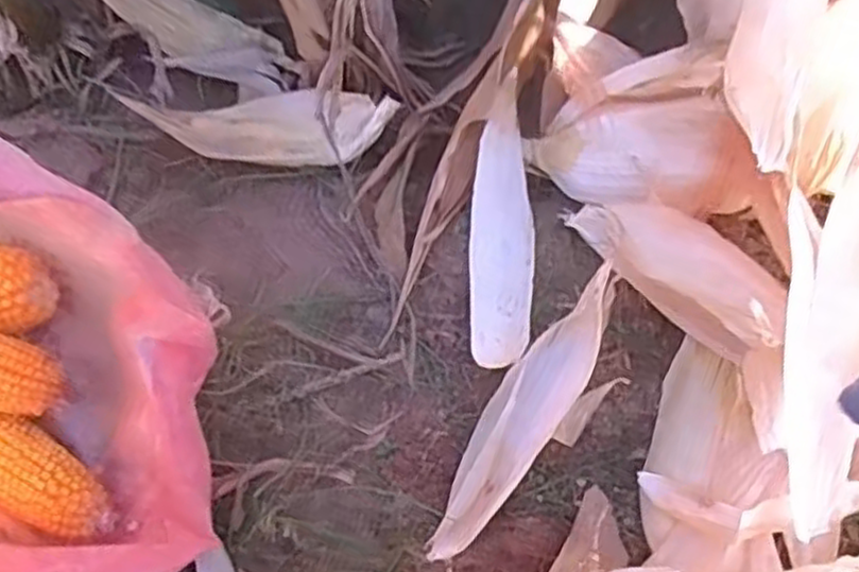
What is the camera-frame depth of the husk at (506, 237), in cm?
61.3
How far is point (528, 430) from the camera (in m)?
0.567
